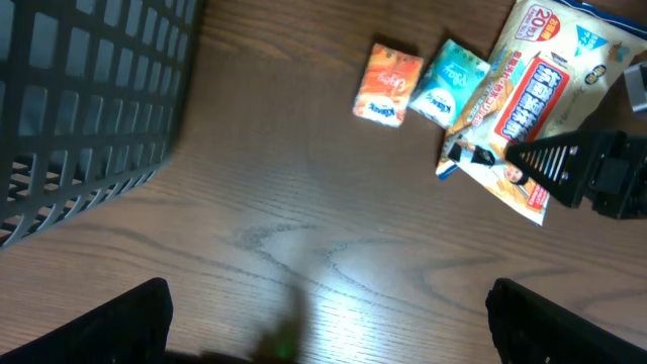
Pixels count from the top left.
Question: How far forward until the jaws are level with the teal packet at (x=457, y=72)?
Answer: Approximately 270 millimeters.

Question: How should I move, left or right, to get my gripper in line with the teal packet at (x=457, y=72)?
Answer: Right.

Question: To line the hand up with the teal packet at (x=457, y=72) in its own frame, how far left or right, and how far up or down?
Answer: Right by 130 millimeters, then up by 28 millimeters.

